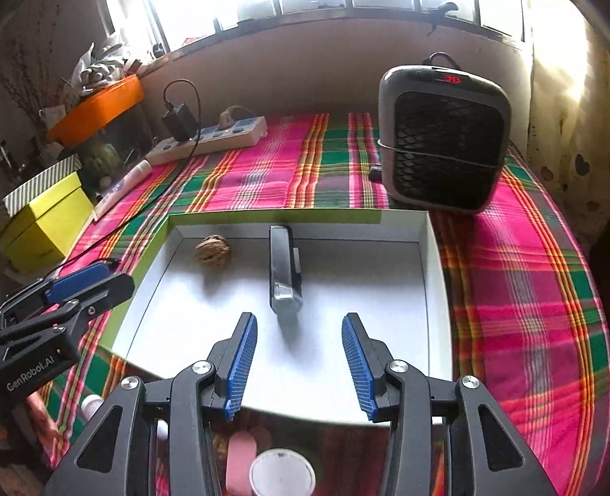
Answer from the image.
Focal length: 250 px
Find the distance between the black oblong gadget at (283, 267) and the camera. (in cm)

17.0 cm from the camera.

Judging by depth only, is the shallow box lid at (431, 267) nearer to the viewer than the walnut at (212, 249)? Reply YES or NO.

YES

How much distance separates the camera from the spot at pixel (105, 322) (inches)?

It's roughly 7.6 in from the lens.

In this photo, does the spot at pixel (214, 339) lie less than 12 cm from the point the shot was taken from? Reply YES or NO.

NO

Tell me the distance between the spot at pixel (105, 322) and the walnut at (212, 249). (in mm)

I'd say 155 mm.

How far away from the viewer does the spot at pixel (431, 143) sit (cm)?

Depth: 16.8 cm.

